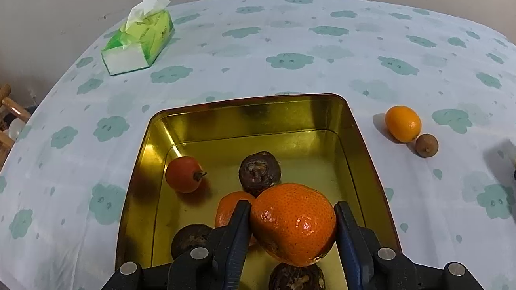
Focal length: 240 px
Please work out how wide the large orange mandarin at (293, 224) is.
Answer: Around 3.7 cm, I'd say.
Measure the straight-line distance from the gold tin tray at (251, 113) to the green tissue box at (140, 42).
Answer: About 25.6 cm, straight-line.
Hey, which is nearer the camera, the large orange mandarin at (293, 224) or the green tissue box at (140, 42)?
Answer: The closer one is the large orange mandarin.
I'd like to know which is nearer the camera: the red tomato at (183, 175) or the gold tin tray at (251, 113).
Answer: The nearer one is the red tomato.
